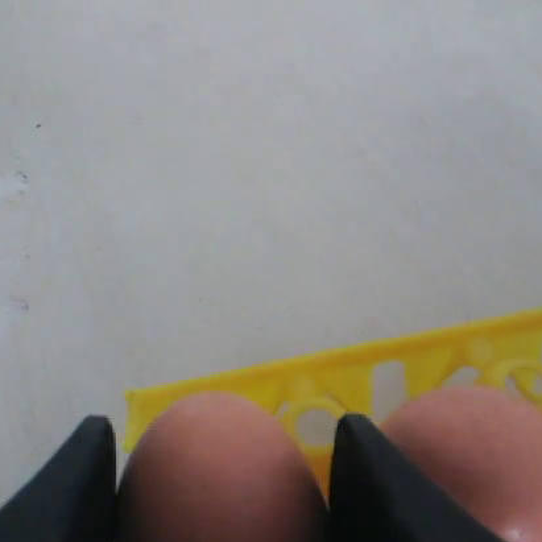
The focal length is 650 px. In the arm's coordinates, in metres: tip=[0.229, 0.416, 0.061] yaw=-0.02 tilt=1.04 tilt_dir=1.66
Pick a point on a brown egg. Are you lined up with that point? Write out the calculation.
Brown egg: at (219, 507)
Going straight down, the gripper lands at: (226, 461)
Gap right in the picture ~ 0.002 m
Gap up in the picture ~ -0.015 m
Picture right, in the arm's axes = (cos(yaw), sin(yaw)) = (cos(-0.02), sin(-0.02)) = (1.000, -0.020)
Picture up, in the arm's axes = (-sin(yaw), cos(yaw)) = (0.020, 1.000)
Move = gap right * picture right + gap up * picture up = 0.002 * (1.000, -0.020) + (-0.015) * (0.020, 1.000) = (0.002, -0.015) m
Target = tip + move = (0.229, 0.416) + (0.002, -0.015) = (0.231, 0.401) m
Distance to move = sqrt(0.002**2 + (-0.015)**2) = 0.015 m
Lined up (within 0.02 m)? 0.015 < 0.02, so yes
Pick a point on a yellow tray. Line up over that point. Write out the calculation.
Yellow tray: at (244, 383)
Going straight down, the gripper lands at: (226, 461)
Gap right in the picture ~ -0.004 m
Gap up in the picture ~ 0.056 m
Picture right, in the arm's axes = (cos(yaw), sin(yaw)) = (cos(-0.02), sin(-0.02)) = (1.000, -0.020)
Picture up, in the arm's axes = (-sin(yaw), cos(yaw)) = (0.020, 1.000)
Move = gap right * picture right + gap up * picture up = -0.004 * (1.000, -0.020) + 0.056 * (0.020, 1.000) = (-0.003, 0.056) m
Target = tip + move = (0.229, 0.416) + (-0.003, 0.056) = (0.226, 0.472) m
Distance to move = sqrt((-0.003)**2 + 0.056**2) = 0.056 m
Lined up to begin with (within 0.02 m)? 0.056 >= 0.02, so no
